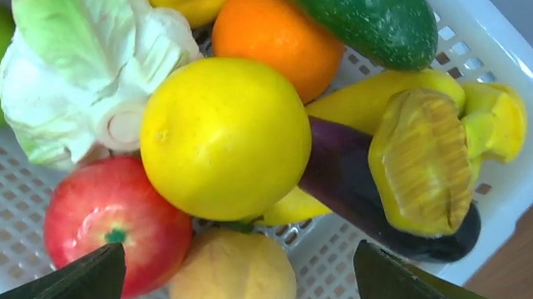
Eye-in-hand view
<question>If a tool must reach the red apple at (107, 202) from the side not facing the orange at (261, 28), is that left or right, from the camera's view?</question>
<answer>Left</answer>
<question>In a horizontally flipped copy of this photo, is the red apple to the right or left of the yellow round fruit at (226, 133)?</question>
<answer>Right</answer>
